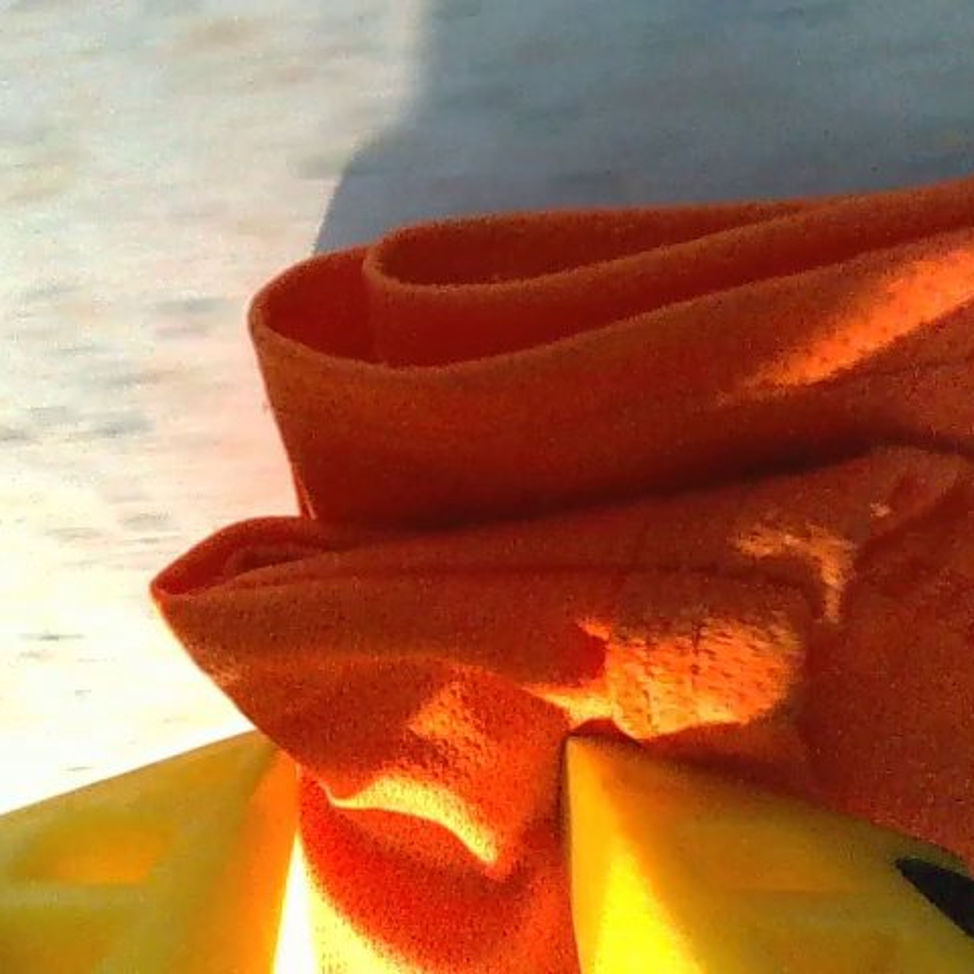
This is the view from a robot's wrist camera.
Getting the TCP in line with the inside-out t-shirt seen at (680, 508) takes 0.8 in right and 1.6 in up.
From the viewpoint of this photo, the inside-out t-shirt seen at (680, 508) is 2.6 in away.
